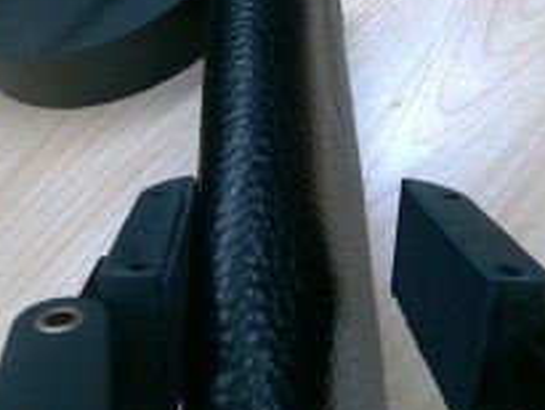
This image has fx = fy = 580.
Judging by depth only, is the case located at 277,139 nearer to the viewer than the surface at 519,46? Yes
